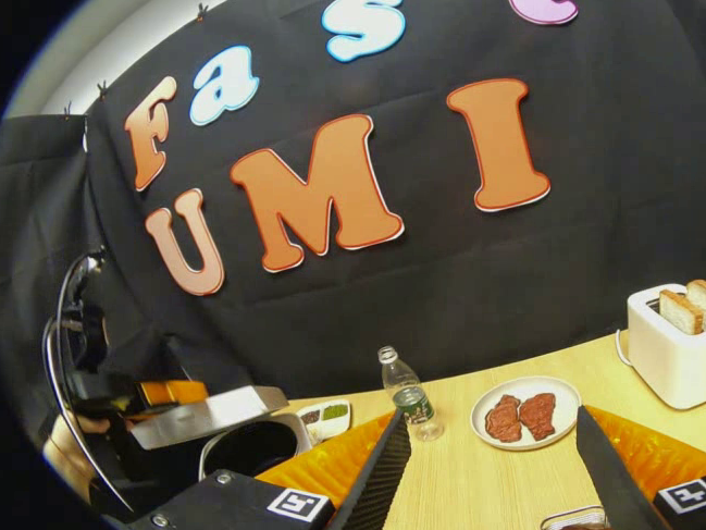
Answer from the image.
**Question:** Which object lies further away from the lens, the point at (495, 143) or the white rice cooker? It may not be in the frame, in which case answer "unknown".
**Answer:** unknown

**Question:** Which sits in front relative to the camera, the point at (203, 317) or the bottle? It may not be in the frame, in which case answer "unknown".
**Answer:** the bottle

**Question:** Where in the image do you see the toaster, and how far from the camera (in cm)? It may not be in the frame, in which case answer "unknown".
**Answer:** (681, 344), 28.3 centimetres

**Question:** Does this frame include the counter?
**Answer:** yes

